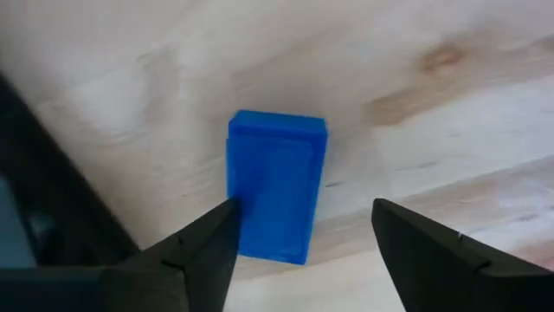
The width of the blue eraser-like block is 1.4 inches.
From where the picture was taken, the blue eraser-like block is about 4.1 inches away.
